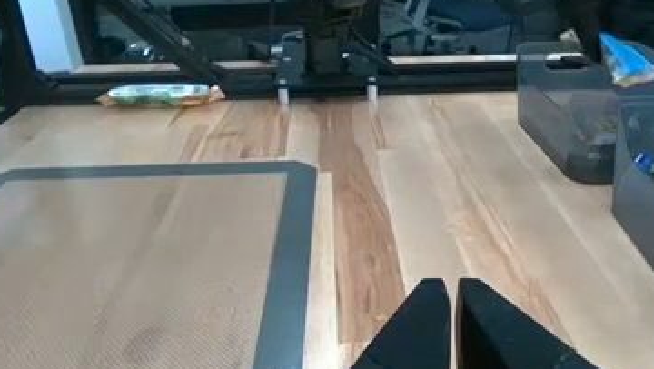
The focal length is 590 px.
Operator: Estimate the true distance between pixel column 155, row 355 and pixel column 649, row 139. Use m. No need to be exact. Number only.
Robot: 0.41
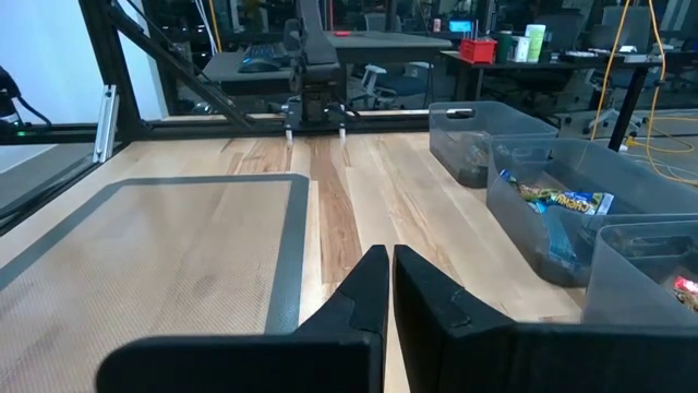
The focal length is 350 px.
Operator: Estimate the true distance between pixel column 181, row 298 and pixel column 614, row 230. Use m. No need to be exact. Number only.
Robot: 0.37
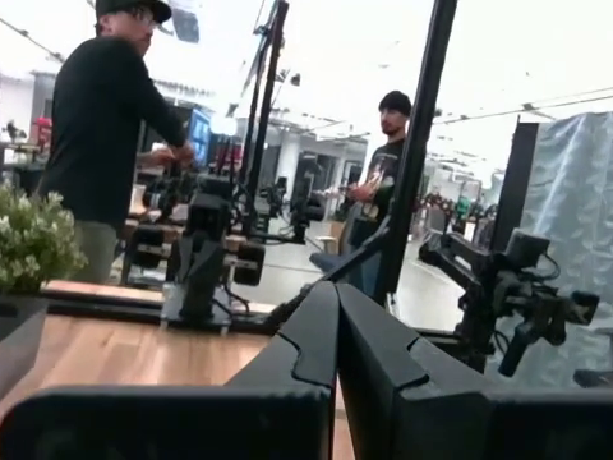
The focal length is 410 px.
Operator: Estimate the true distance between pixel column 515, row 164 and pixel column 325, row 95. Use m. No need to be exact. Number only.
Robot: 2.80
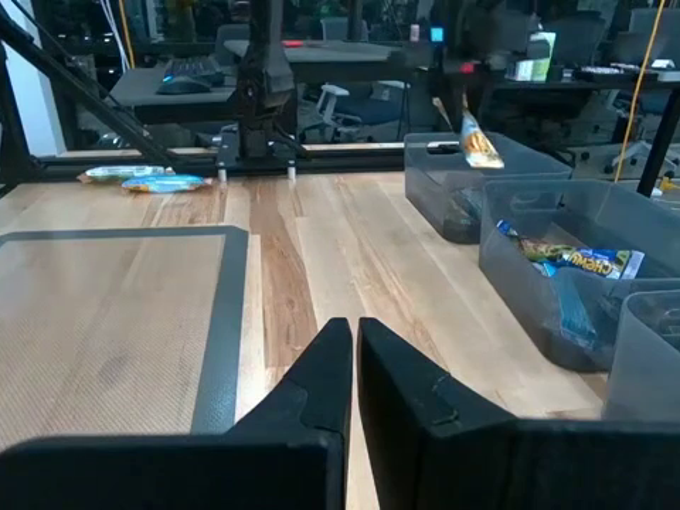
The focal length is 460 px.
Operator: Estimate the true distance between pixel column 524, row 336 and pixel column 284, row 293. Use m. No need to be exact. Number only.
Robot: 0.21
